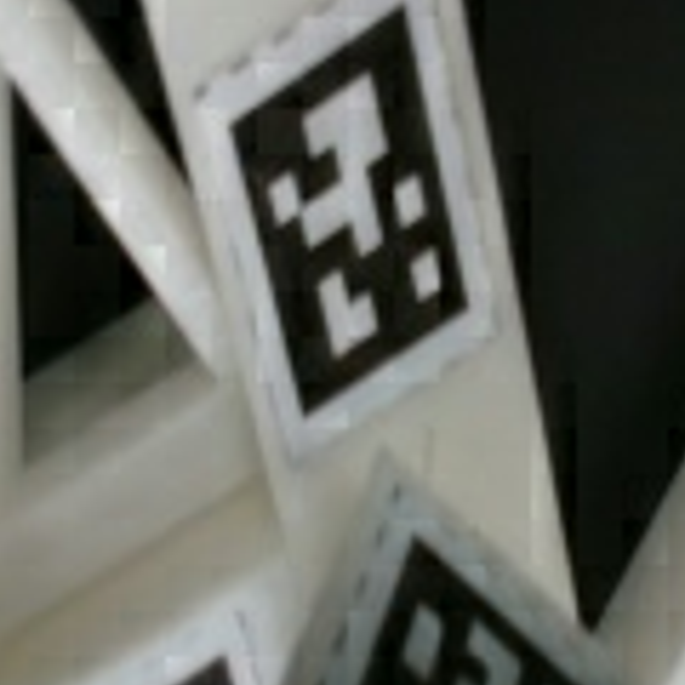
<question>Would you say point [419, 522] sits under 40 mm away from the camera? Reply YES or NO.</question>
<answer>NO</answer>
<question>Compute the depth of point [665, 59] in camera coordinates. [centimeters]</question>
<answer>roughly 19.3 cm</answer>
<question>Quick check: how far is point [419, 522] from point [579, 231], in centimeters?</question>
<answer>roughly 12.6 cm</answer>
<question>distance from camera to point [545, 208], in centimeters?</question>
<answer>roughly 19.8 cm</answer>
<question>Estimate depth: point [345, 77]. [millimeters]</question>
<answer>roughly 90 mm</answer>
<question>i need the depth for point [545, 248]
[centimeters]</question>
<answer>roughly 20.0 cm</answer>
